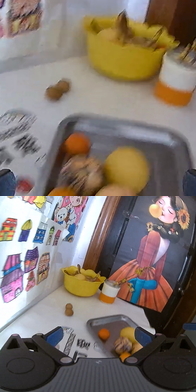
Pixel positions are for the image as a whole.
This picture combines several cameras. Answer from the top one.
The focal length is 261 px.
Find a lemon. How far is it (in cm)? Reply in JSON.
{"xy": [127, 169], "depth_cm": 28.8}
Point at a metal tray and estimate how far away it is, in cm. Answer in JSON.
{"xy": [168, 136], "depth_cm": 40.8}
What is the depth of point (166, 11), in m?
0.595
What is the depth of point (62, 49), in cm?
59.3
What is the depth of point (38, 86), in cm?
48.9
